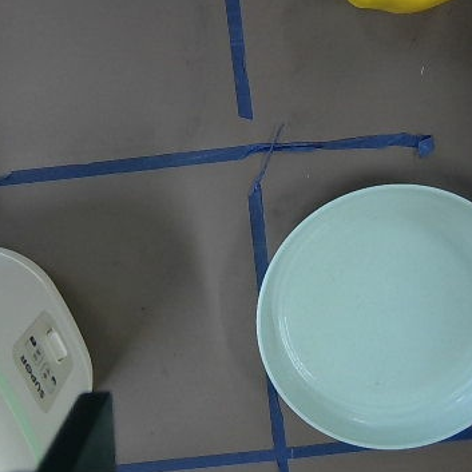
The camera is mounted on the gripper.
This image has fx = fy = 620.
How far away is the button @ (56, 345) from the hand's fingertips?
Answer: 272 millimeters
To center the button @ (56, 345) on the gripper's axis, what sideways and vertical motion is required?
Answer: 136 millimeters left, then 69 millimeters down
